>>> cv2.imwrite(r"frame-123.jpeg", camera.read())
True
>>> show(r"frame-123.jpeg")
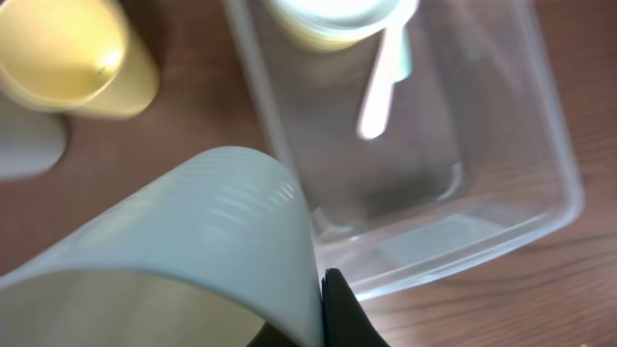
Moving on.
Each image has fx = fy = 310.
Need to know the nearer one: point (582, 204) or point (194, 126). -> point (194, 126)
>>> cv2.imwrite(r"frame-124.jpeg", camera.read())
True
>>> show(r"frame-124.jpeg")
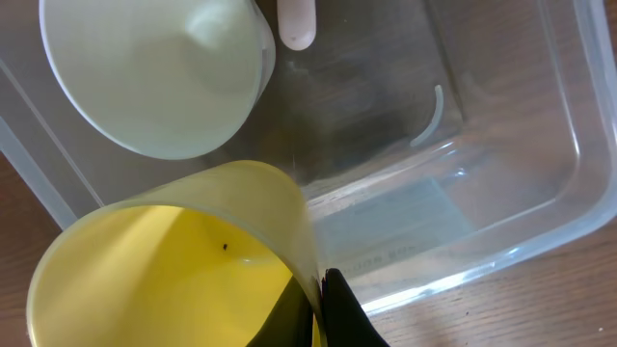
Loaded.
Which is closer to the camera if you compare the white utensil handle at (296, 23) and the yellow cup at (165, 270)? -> yellow cup
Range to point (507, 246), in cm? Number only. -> 10.6
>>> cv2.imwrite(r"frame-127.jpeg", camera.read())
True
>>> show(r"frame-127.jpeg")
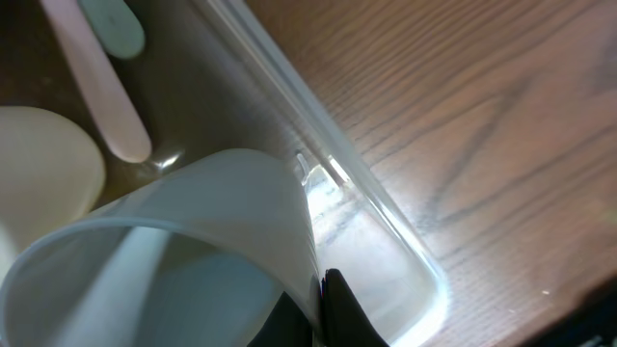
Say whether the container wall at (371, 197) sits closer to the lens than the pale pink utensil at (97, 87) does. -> No.
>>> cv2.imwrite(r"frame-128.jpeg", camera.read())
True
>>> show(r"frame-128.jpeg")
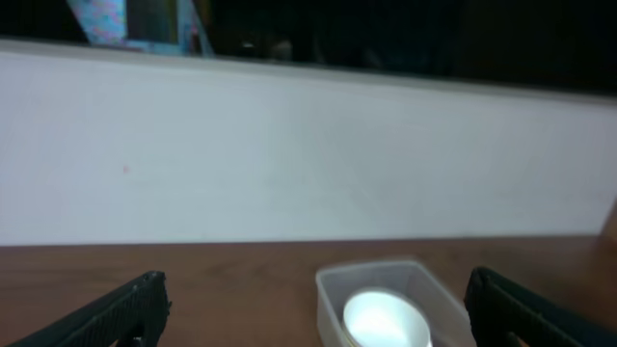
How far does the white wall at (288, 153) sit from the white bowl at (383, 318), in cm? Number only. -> 33.8
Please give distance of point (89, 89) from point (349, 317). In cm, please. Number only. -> 55.6
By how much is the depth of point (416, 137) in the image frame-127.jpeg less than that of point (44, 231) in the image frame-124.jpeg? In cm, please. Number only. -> 5.0
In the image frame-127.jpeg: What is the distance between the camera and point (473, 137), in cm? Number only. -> 19.3
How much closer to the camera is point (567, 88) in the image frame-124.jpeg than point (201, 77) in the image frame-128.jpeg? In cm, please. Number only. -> 36.7
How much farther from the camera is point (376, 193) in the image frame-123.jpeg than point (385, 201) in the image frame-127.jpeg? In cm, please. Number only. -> 9.4
